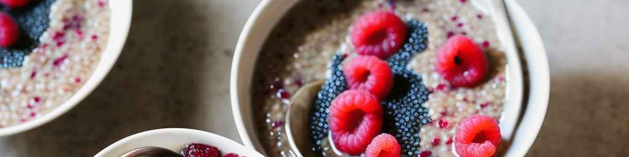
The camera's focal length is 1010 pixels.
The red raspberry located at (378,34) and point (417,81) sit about 2.3 centimetres from each other.
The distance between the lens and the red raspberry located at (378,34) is 36.9 centimetres.
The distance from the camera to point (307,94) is 36.7 centimetres.
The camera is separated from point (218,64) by 39.1 centimetres.
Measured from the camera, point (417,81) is 36.2 centimetres away.
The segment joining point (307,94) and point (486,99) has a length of 6.4 centimetres.
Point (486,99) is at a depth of 36.1 centimetres.
